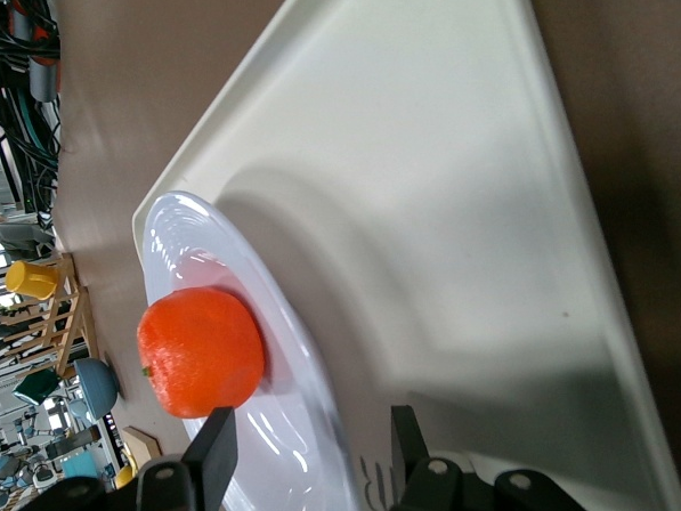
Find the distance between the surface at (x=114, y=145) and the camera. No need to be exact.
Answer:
About 43 centimetres.
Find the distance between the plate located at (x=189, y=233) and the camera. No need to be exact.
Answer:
About 23 centimetres.
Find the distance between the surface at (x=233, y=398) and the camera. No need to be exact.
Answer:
About 23 centimetres.
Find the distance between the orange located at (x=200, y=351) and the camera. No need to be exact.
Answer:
About 22 centimetres.
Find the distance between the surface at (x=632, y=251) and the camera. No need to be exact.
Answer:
About 10 centimetres.
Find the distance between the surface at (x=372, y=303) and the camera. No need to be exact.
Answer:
About 17 centimetres.
